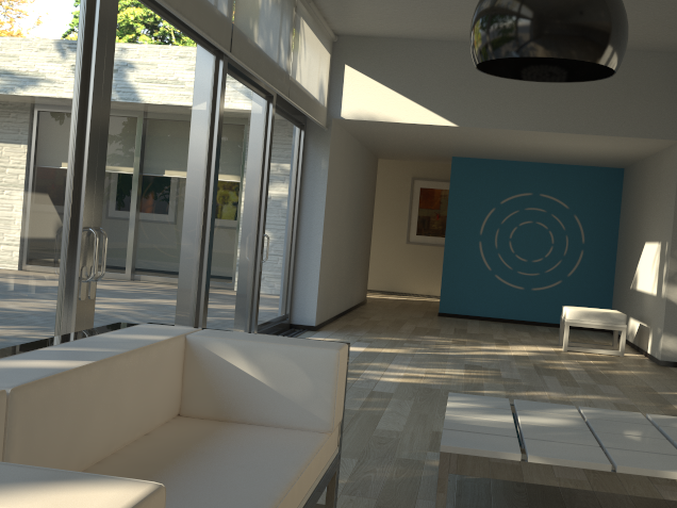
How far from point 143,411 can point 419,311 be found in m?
10.9

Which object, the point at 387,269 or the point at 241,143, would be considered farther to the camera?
the point at 387,269

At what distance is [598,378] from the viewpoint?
26.0 feet

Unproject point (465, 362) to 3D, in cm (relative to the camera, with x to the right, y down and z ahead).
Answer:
(111, 95, 824)

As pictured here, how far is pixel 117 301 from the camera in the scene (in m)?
4.52

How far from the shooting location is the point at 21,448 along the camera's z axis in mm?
2065

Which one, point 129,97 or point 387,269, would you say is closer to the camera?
point 129,97

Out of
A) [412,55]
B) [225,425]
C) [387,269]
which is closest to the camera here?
[225,425]

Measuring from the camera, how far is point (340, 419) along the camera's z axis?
10.8 ft

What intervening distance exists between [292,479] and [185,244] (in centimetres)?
315

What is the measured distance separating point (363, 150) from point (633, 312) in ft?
13.1

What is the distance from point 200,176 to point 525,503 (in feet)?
9.34

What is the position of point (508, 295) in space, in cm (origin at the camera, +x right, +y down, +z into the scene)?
(230, 56, 1284)

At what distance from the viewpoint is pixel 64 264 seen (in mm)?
3893

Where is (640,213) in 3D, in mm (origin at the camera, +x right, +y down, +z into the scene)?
(3532, -474, 11098)

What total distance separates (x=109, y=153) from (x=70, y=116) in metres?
0.45

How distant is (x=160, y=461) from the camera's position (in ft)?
8.53

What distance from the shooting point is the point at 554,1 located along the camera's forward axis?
1595mm

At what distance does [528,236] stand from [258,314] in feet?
19.6

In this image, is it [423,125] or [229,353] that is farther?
[423,125]

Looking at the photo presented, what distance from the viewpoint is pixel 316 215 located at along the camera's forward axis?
9716 mm

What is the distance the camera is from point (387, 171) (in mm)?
16897

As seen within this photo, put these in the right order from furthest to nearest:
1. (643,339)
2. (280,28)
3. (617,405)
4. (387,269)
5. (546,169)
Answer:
(387,269) → (546,169) → (643,339) → (280,28) → (617,405)
